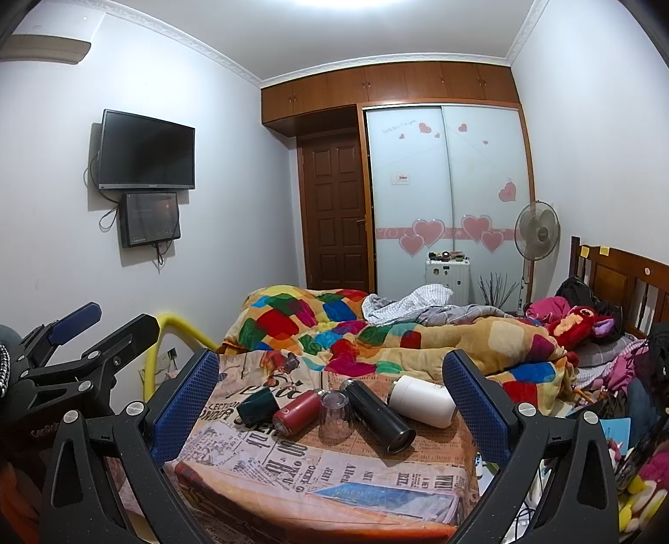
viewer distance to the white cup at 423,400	451mm
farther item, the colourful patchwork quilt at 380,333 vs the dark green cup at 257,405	The colourful patchwork quilt
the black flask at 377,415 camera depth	443mm
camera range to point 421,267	2313mm
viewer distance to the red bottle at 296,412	477mm
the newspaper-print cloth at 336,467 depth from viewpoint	386mm
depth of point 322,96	2205mm
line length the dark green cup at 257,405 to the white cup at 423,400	341mm
